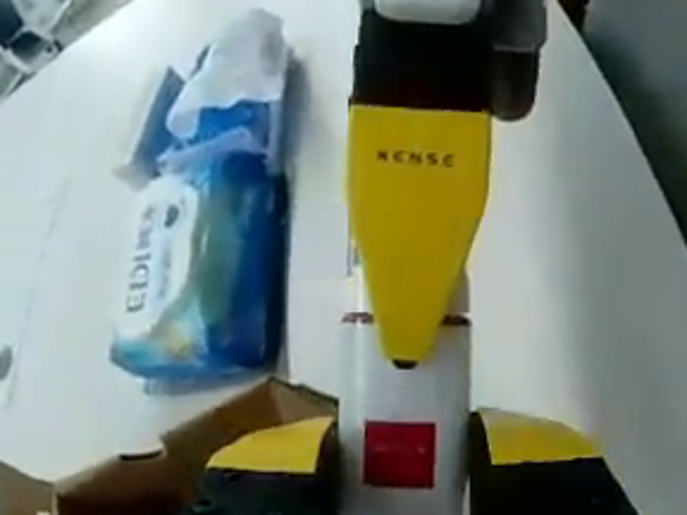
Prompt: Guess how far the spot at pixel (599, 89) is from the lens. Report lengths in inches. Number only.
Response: 10.9

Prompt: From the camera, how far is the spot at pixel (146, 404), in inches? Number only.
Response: 13.0

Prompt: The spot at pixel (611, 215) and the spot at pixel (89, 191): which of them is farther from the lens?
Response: spot at pixel (89, 191)

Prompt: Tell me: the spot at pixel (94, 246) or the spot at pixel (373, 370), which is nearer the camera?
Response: spot at pixel (373, 370)

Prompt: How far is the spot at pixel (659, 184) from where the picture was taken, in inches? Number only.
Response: 9.8

